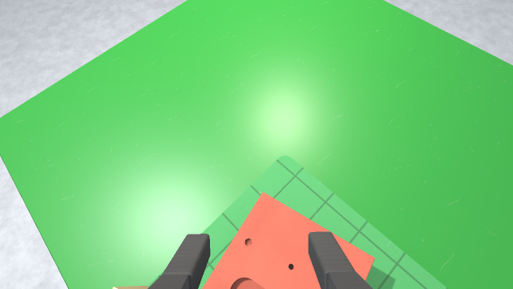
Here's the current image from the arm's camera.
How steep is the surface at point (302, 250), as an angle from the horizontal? 0 deg.
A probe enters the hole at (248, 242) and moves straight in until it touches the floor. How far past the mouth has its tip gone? 4 mm.
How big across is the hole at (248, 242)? 7 mm.
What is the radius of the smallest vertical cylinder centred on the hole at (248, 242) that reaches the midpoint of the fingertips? 30 mm.
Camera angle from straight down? 27 deg.
